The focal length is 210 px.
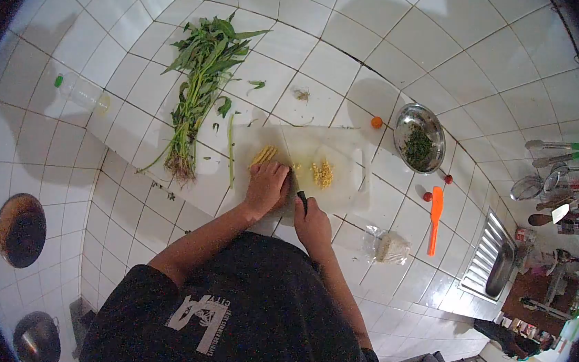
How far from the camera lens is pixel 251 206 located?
1.559 feet

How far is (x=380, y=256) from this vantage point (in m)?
0.54

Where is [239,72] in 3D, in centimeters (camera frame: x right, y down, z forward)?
(-14.3, -30.8, 53.3)

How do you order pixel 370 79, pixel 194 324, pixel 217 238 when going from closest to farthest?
pixel 194 324
pixel 217 238
pixel 370 79

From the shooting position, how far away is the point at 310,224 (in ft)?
1.54

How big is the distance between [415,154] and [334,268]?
0.44m

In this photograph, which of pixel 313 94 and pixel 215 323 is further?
pixel 313 94

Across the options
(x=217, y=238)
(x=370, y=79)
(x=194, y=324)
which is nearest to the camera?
(x=194, y=324)

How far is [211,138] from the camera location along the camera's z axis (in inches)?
20.64

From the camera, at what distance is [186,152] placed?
51.4cm

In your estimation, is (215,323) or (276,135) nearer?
(215,323)

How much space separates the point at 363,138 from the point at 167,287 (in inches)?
23.03

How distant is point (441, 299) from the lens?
0.61 metres

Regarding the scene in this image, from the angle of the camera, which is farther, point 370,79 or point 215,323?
point 370,79

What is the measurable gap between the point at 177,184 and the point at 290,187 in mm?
300

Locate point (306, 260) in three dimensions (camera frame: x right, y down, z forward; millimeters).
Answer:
(35, 161, 408)

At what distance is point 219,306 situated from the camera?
195 mm

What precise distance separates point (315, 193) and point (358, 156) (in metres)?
0.16

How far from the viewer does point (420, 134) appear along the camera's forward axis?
0.57m

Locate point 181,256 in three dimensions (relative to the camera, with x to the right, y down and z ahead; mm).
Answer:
(-194, 134, 328)

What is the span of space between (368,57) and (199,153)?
0.58m

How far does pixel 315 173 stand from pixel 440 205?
1.539 ft

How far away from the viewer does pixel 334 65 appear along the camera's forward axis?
56.3cm
